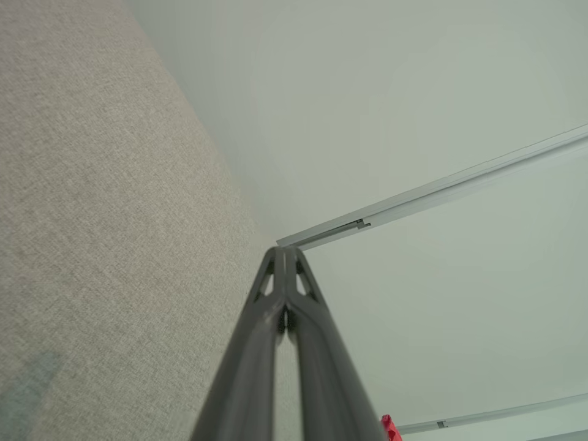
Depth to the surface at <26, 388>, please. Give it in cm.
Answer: 12.2
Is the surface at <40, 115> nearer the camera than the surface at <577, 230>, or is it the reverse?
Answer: surface at <40, 115>
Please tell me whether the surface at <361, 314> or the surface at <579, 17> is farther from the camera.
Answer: surface at <361, 314>
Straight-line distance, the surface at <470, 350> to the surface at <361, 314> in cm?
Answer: 40.9
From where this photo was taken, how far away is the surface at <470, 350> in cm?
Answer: 98.7
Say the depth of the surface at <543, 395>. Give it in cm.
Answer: 106.8
